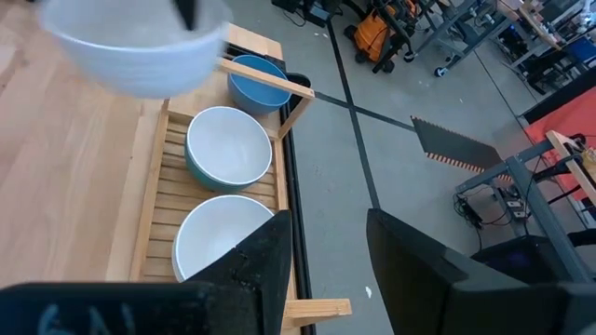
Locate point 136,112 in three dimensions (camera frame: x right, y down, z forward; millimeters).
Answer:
(-303, -107, 556)

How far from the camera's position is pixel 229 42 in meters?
0.769

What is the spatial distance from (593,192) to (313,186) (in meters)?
1.669

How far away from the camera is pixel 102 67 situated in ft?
0.762

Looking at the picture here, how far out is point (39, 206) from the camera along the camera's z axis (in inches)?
16.25

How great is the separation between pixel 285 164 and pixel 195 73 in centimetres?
40.8

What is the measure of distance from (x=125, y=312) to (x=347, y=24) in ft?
12.138

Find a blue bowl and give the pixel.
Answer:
(254, 85)

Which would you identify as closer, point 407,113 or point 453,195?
point 453,195

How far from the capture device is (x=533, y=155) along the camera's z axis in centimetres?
219.9

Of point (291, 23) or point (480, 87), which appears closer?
point (291, 23)

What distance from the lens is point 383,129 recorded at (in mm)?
2560

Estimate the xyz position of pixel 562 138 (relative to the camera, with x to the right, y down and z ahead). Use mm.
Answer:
(1827, -217, 2064)

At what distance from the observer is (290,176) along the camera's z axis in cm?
64.5

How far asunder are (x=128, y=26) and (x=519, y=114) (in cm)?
578.1

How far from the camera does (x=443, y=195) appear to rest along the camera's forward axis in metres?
2.508

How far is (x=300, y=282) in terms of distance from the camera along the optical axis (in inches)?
20.89

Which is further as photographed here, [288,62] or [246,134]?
[288,62]
